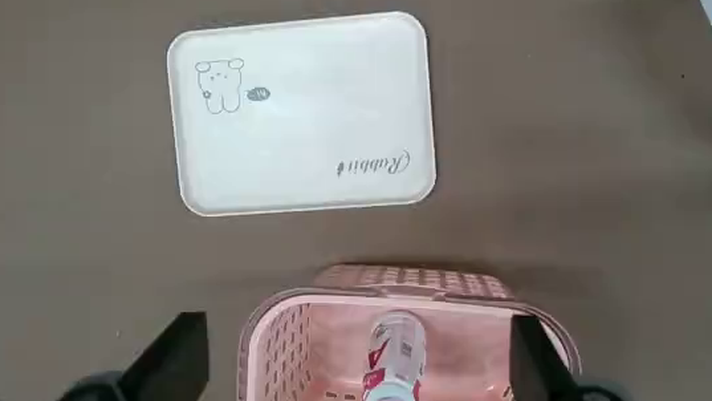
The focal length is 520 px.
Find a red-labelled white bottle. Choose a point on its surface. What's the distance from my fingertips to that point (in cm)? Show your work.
Where the fingertips would meet: pixel (362, 322), depth ~ 15.6 cm
Red-labelled white bottle: pixel (393, 381), depth ~ 45.4 cm
Forward = object depth - fingertip depth = 45.4 - 15.6 = 29.8 cm
Right of the fingertips ~ 1.1 cm
Down from the fingertips ~ 15.0 cm
Distance = sqrt(forward**2 + right**2 + down**2) = sqrt(29.8**2 + 1.1**2 + 15.0**2) = 33.4 cm
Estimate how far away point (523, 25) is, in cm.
58.9
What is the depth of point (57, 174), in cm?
64.0
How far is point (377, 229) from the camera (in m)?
0.617
